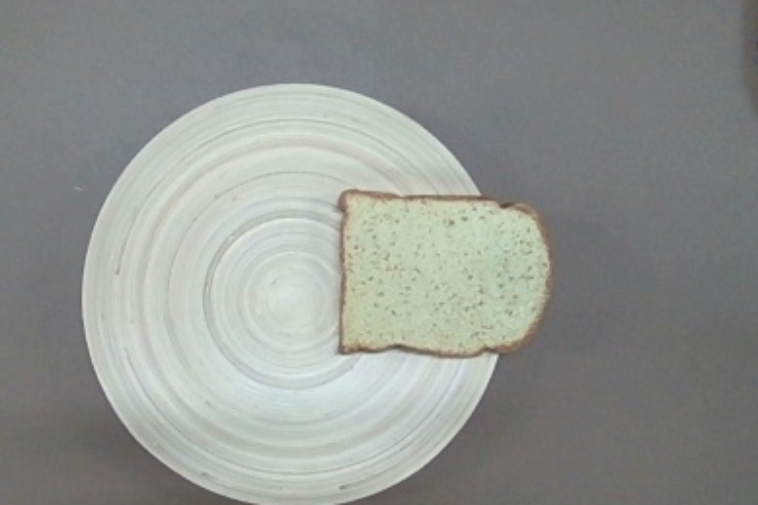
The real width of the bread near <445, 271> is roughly 13.8 centimeters.
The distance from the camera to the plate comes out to 55.3 centimeters.
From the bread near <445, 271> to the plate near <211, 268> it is 16.7 centimeters.
